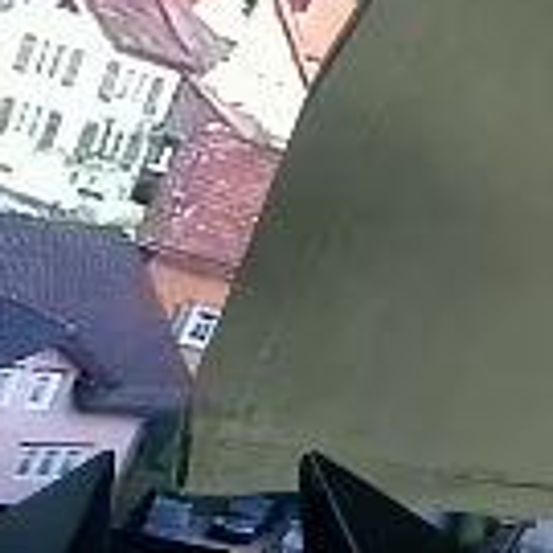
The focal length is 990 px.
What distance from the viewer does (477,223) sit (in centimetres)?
29.6

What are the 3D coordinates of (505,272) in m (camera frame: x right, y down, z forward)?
(0.069, -0.001, 0.305)

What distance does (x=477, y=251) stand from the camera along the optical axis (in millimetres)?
299

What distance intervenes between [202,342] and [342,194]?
0.058 meters

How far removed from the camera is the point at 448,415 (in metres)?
0.319

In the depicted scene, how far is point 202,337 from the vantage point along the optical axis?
286mm

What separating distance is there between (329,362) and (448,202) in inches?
2.31

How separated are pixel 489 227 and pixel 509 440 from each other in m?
0.077

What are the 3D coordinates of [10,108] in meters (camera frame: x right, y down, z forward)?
(-0.067, -0.043, 0.247)

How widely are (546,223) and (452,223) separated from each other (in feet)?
0.100

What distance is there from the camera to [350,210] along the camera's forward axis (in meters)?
0.283

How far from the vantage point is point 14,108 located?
247mm

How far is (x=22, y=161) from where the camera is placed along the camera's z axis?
0.830ft

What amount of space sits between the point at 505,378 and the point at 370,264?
6.5cm

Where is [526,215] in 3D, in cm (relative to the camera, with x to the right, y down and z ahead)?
(7.4, -1.8, 29.9)

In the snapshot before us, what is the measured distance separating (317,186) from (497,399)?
0.323 ft

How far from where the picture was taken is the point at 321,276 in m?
0.288

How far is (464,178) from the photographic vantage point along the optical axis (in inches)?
11.38
